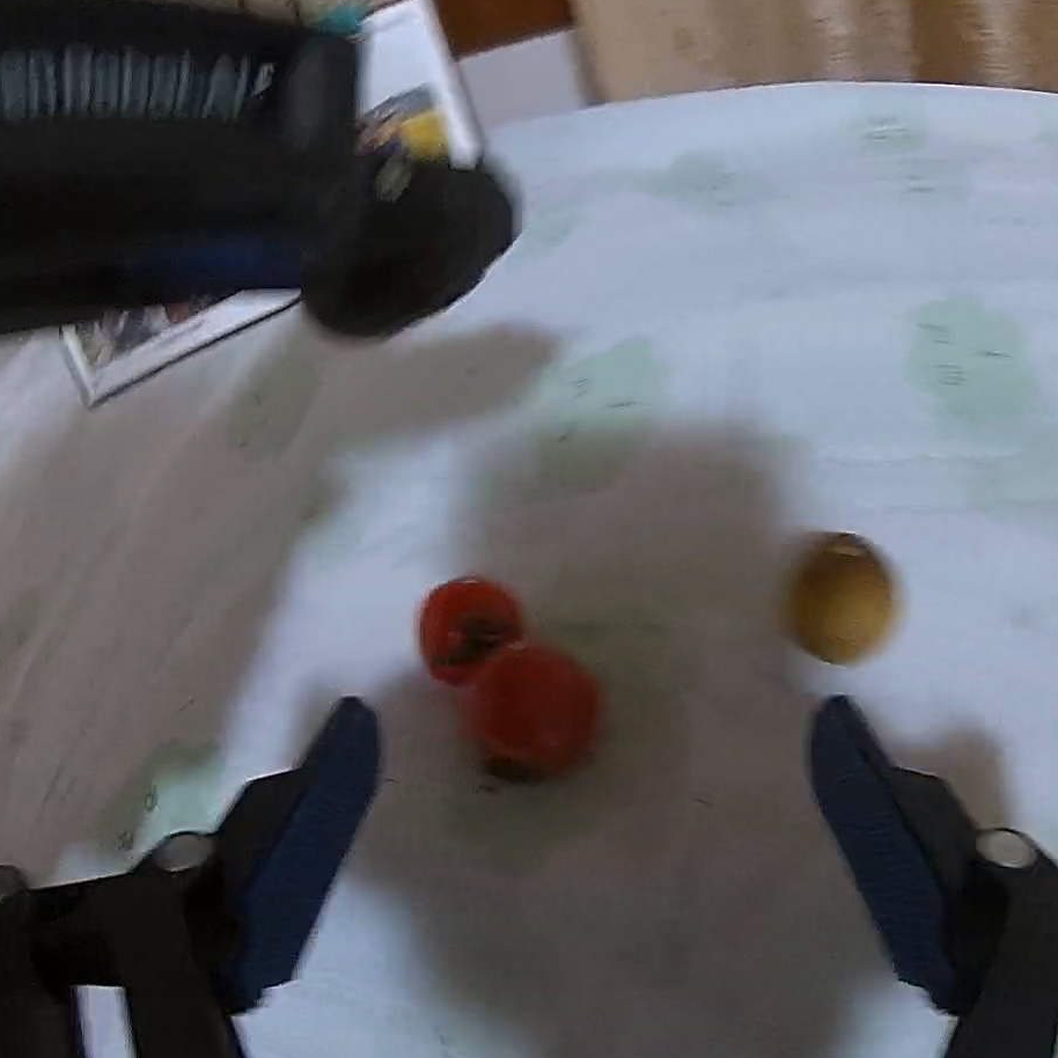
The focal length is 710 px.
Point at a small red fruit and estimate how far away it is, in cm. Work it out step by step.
Location: (470, 615)
Opposite edges: (424, 658), (506, 590)
Size in the image = √((506 - 424)² + (658 - 590)²) = 107 px
Physical size ≈ 2.5 cm
Distance = focal length × physical size / size in the image = 710 × 2.5 / 107 = 16.6 cm
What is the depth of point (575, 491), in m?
0.205
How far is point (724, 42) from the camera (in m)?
0.529
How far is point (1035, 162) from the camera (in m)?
0.281
